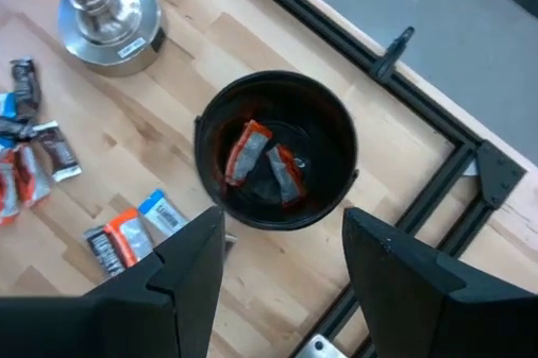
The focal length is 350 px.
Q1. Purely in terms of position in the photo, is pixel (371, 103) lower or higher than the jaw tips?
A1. In the photo, pixel (371, 103) appears higher than the jaw tips.

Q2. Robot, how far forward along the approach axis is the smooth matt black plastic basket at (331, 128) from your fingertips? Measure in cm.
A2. Approximately 26.1 cm.

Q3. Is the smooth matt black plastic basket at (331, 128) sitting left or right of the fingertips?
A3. Should be right.

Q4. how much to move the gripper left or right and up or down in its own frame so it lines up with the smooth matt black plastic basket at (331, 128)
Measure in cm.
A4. It's 6.3 cm right and 3.3 cm down.

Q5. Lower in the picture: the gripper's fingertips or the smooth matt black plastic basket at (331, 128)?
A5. In the picture, the gripper's fingertips appear lower than the smooth matt black plastic basket at (331, 128).

